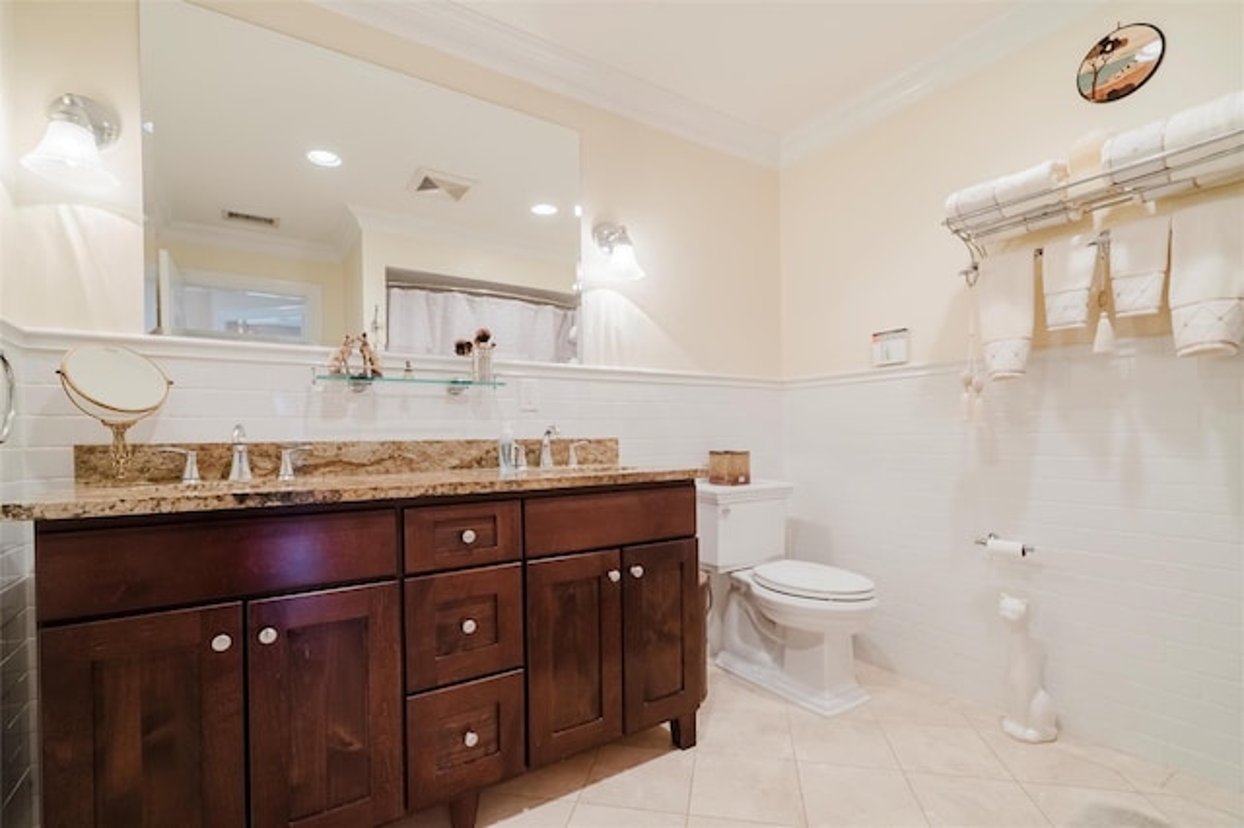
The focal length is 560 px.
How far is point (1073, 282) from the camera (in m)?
1.795
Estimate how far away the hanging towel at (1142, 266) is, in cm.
164.1
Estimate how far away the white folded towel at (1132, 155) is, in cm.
158.3
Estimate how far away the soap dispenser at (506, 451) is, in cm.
198.8
